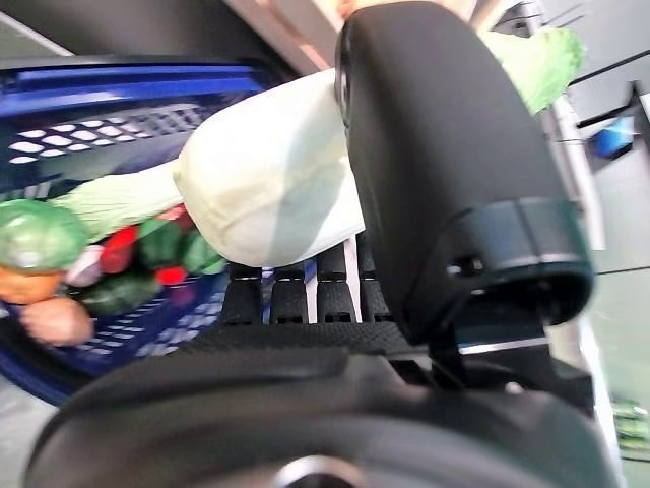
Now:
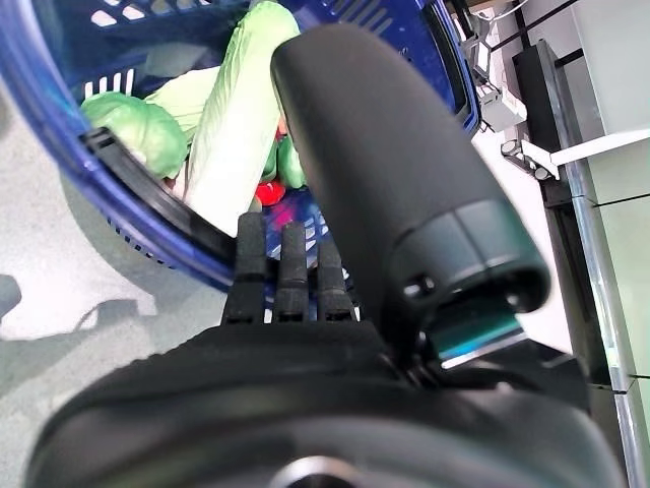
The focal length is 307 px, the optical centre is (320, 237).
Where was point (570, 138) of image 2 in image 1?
hidden
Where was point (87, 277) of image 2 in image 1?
out of view
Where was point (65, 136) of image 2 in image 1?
out of view
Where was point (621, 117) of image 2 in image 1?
hidden
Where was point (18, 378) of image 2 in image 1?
out of view
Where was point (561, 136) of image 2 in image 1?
hidden
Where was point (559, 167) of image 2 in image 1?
hidden
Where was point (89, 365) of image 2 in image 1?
out of view
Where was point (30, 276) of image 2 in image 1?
out of view
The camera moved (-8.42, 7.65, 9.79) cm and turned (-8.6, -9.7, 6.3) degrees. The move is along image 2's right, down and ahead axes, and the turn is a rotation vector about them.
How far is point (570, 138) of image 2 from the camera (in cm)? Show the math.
Same point in image 1: hidden, so can't triangulate
Depth: about 156.6 cm
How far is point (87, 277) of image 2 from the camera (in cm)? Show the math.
Same point in image 1: out of view, so can't triangulate
Depth: about 39.8 cm
